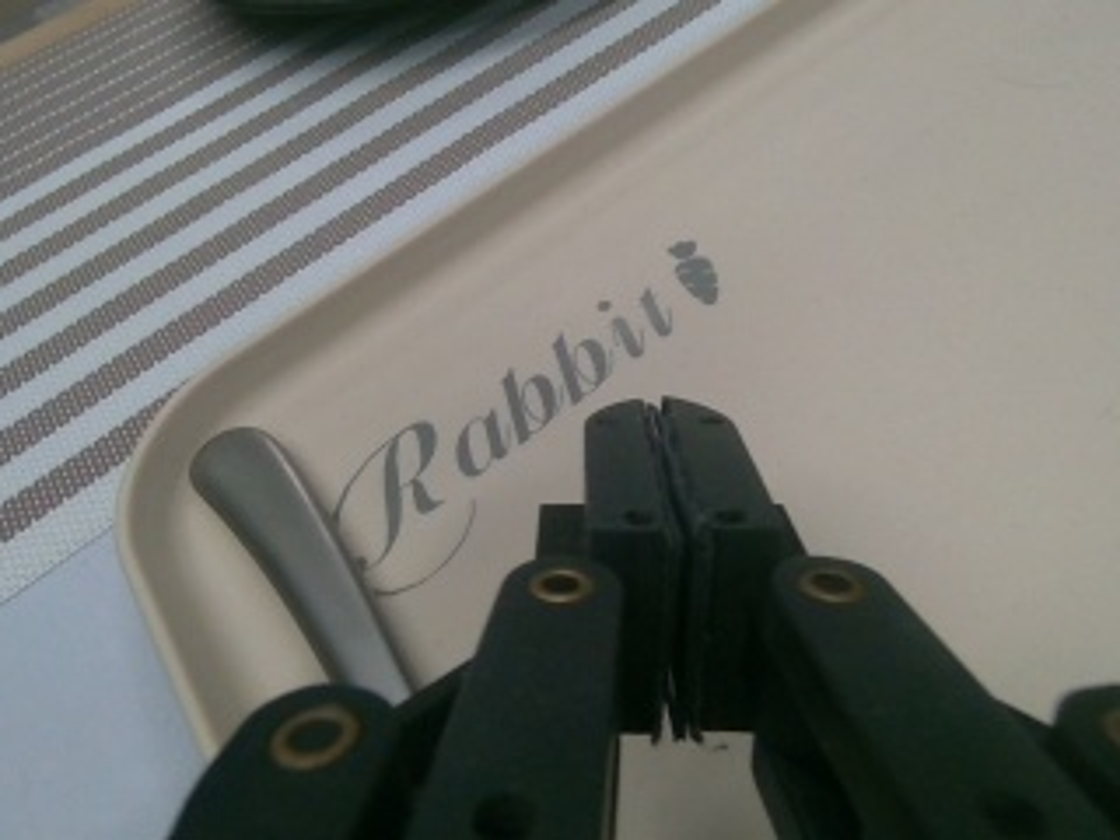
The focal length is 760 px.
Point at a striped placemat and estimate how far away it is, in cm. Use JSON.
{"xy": [134, 197], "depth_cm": 22.7}
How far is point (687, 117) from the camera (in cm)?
19.6
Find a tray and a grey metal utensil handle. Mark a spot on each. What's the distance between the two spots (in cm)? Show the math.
Tray: pixel (890, 239), depth ≈ 16.2 cm
Grey metal utensil handle: pixel (246, 481), depth ≈ 15.1 cm
Offset in the image plane ≈ 14.2 cm
Depth offset = 16.2 - 15.1 = 1.1 cm
Distance = sqrt(offset in the image plane^2 + depth offset^2) = sqrt(14.2^2 + 1.1^2) = 14.2 cm
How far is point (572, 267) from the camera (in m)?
0.17
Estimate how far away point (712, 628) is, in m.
0.07
